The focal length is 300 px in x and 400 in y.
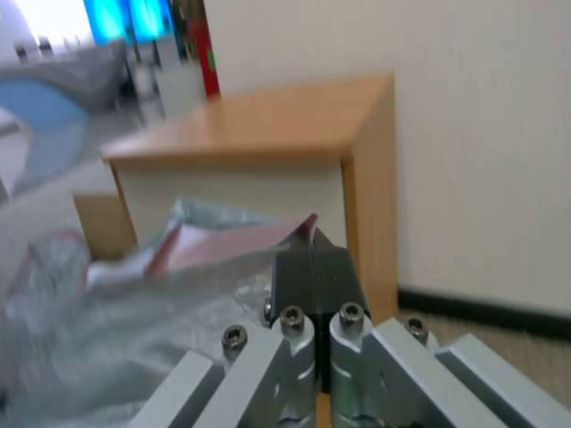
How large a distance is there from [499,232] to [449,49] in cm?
32.2

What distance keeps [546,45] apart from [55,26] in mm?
5091

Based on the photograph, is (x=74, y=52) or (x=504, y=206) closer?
(x=504, y=206)

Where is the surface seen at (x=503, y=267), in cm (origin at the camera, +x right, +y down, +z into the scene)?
(49.8, 9.2, 67.2)

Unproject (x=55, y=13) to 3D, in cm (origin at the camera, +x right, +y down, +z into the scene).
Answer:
(-298.8, -195.9, 383.5)

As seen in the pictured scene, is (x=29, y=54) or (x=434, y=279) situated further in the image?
(x=29, y=54)

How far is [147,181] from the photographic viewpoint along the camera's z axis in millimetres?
459

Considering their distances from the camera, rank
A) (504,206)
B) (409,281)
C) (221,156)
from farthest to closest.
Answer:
(409,281)
(504,206)
(221,156)

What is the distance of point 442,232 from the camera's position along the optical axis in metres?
0.69

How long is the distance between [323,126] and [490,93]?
399mm

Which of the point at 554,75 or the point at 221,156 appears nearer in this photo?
the point at 221,156

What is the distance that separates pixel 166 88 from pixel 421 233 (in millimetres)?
937

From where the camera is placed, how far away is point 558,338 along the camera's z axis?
0.65m

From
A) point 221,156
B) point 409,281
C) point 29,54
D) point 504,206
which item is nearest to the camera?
point 221,156

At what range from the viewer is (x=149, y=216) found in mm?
493

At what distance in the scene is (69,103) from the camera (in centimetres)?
406.4

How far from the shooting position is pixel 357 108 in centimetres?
42.7

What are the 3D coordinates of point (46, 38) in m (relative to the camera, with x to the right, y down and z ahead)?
(-3.108, -1.708, 3.836)

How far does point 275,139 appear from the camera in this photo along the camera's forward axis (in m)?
0.37

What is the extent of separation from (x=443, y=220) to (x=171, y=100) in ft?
3.13

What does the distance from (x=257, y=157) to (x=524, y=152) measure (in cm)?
54.7

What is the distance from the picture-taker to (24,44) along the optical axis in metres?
3.73

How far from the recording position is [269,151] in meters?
0.35
